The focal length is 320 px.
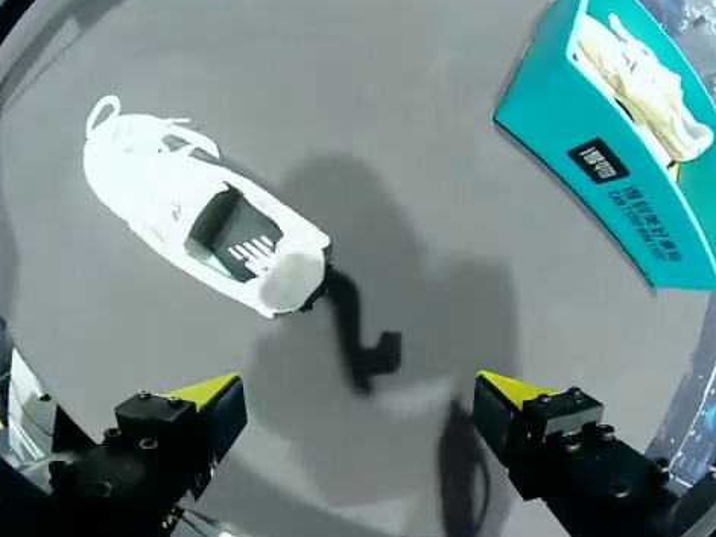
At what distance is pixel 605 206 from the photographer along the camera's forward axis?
296 mm

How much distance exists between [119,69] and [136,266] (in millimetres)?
270

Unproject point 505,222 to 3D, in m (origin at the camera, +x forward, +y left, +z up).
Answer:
(0.315, -0.156, 0.048)

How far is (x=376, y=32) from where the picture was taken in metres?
0.30

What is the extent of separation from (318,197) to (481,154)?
0.18m

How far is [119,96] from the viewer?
0.28 metres

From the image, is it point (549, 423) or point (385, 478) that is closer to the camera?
point (549, 423)

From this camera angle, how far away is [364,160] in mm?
302

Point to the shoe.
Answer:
[192,212]

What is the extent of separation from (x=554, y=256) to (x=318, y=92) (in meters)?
0.32

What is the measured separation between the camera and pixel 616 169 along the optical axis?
236mm

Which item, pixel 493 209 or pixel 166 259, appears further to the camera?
pixel 493 209

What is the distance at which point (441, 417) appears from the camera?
312 millimetres

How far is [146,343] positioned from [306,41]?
0.37 m

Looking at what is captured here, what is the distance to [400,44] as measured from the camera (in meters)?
0.30

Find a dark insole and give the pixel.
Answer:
(231, 225)

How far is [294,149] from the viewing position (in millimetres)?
296

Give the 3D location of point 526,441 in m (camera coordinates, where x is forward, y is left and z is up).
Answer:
(0.070, -0.046, -0.048)
